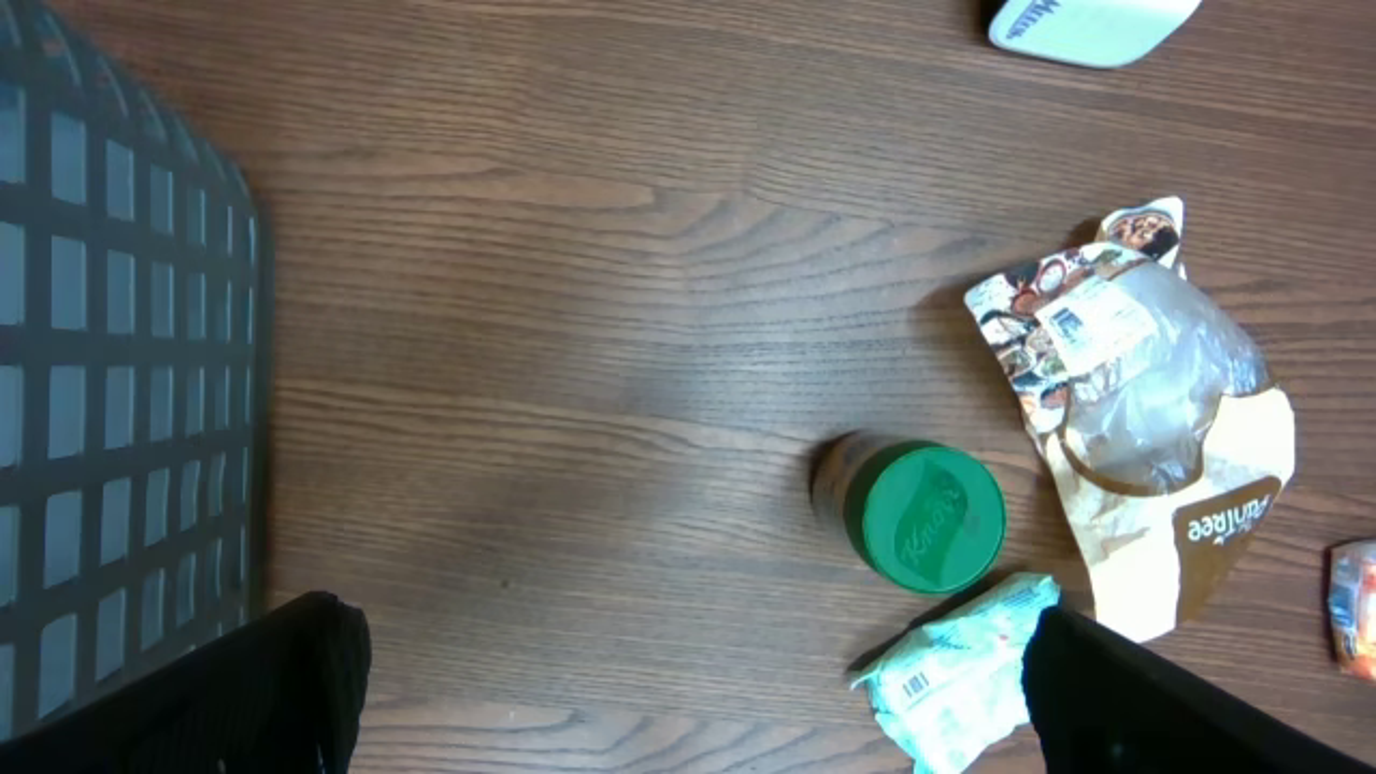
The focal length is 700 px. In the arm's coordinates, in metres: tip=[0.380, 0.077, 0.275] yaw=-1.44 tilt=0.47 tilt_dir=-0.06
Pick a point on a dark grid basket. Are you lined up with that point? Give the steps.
Dark grid basket: at (108, 388)
Going straight down, the gripper lands at: (638, 453)
Gap right in the picture ≈ -0.165 m
Gap up in the picture ≈ 0.033 m
Picture right, in the arm's axes = (cos(yaw), sin(yaw)) = (cos(-1.44), sin(-1.44)) = (0.130, -0.991)
Picture up, in the arm's axes = (-sin(yaw), cos(yaw)) = (0.991, 0.130)
Move = gap right × picture right + gap up × picture up = -0.165 × (0.130, -0.991) + 0.033 × (0.991, 0.130) = (0.011, 0.168) m
New position = tip + move = (0.380, 0.077) + (0.011, 0.168) = (0.391, 0.245) m
Distance to move = √(0.011² + 0.168²) = 0.168 m
Lined up (within 0.02 m)? 0.168 ≥ 0.02, so no
